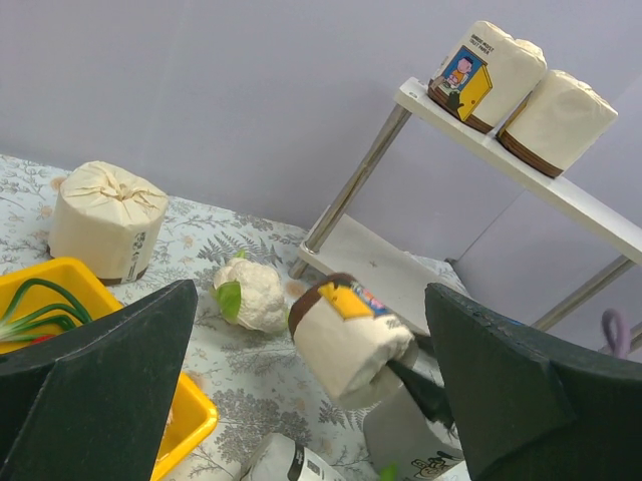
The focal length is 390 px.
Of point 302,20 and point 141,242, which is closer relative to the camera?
point 141,242

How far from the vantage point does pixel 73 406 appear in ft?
0.248

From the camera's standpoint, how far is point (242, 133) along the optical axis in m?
0.669

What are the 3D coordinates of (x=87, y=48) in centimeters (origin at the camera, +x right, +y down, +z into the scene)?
(-30.6, -26.6, 52.7)

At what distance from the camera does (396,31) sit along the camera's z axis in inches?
24.73

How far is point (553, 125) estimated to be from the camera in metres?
0.519

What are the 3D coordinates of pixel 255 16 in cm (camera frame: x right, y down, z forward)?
(-8.3, -32.6, 55.8)

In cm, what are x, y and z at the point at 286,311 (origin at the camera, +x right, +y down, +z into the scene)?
(-3.7, 9.3, 54.8)

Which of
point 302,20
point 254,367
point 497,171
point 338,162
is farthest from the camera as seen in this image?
point 497,171

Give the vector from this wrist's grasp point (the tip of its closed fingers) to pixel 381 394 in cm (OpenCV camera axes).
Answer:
(7.4, 14.1, 26.6)

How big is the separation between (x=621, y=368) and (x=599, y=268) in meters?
0.861

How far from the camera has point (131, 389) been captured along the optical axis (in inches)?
3.91

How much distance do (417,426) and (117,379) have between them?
0.425m

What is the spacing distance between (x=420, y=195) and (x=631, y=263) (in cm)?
39.7

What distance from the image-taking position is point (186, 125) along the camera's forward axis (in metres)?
0.633

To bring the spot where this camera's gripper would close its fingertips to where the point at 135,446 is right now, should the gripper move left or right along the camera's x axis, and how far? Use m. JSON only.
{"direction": "left", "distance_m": 0.045}

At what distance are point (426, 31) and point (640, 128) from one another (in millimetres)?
476

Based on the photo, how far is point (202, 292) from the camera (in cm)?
56.1

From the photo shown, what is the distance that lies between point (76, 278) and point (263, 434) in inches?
10.64

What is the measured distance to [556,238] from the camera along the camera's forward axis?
0.851 metres

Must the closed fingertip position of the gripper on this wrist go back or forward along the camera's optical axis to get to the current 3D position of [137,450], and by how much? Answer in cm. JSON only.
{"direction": "back", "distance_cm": 4.7}

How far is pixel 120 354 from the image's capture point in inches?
3.66

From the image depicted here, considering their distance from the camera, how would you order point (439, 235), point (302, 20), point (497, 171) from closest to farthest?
point (302, 20), point (497, 171), point (439, 235)

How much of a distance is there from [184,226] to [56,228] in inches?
8.39

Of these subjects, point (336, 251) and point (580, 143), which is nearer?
point (580, 143)

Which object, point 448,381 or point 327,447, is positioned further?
point 327,447

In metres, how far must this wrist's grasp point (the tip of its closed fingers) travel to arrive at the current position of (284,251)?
0.579
